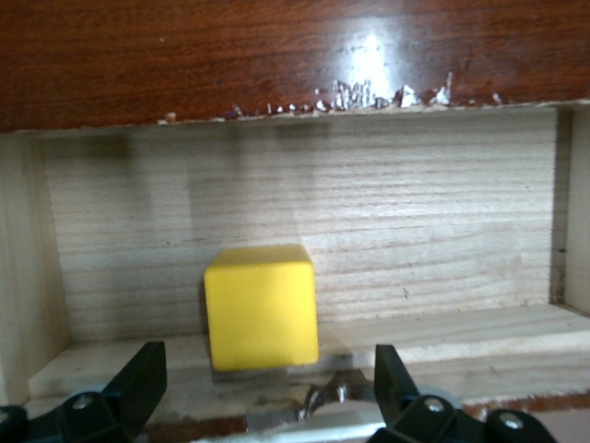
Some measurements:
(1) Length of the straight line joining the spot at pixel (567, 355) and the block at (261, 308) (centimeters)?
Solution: Best guess: 16.0 centimeters.
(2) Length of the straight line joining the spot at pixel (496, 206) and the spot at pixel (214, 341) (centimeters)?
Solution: Best guess: 18.1 centimeters.
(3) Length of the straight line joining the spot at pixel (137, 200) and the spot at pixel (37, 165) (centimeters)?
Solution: Best guess: 5.2 centimeters.
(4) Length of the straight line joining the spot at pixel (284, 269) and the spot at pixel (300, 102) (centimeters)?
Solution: Best guess: 7.6 centimeters.
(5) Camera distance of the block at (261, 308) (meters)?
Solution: The block at (261, 308) sits about 0.162 meters away.
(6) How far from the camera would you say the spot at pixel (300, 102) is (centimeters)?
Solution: 11.7 centimeters from the camera.
